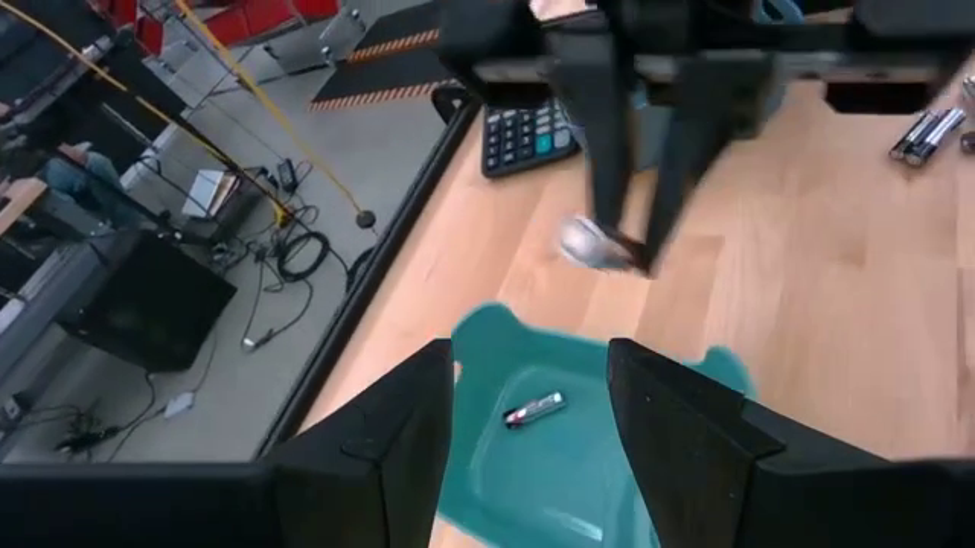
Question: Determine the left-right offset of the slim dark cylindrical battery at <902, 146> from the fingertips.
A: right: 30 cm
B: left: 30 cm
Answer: A: right: 30 cm

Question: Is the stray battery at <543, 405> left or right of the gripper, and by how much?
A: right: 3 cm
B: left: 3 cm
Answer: A: right: 3 cm

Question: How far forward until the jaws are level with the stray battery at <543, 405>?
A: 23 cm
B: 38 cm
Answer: A: 23 cm

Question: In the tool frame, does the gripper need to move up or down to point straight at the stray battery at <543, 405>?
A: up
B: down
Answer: B: down

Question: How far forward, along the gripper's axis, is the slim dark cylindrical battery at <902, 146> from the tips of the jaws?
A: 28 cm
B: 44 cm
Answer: A: 28 cm

